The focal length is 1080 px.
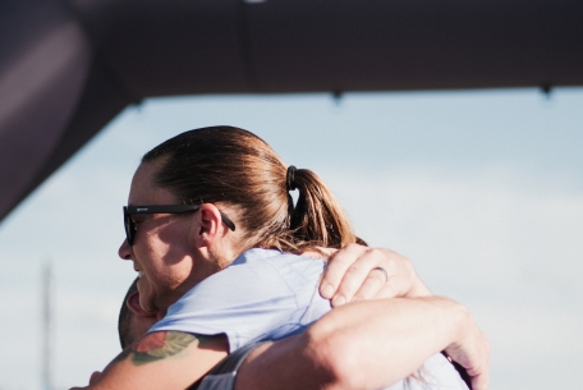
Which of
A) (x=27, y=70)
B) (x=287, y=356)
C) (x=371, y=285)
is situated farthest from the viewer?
(x=27, y=70)

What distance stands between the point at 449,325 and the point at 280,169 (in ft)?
1.37

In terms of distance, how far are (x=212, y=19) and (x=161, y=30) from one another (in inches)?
8.7

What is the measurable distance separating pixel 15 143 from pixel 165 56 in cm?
71

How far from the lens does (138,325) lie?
193 centimetres

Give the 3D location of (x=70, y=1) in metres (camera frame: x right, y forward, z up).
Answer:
(-0.89, 4.45, 0.77)

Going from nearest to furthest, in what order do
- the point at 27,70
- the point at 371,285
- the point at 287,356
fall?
the point at 287,356, the point at 371,285, the point at 27,70

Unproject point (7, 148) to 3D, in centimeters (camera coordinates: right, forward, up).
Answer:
(-114, 438, 18)

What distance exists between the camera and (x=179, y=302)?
1548 millimetres

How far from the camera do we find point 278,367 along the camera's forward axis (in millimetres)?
1401

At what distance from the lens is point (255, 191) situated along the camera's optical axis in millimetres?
1759

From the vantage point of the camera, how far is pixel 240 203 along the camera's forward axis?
1.74 metres

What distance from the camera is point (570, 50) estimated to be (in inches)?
170

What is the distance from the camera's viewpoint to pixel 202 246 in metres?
1.74

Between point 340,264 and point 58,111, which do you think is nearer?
point 340,264

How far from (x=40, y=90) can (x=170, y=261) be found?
9.26ft

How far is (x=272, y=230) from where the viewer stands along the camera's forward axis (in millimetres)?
1796

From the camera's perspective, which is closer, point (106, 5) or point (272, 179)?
point (272, 179)

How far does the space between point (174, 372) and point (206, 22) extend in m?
3.11

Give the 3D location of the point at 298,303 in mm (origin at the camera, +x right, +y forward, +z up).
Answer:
(10, 1561, -158)

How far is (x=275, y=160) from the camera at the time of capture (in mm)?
1818

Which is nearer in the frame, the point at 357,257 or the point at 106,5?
the point at 357,257

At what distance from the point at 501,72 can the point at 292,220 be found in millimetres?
2792
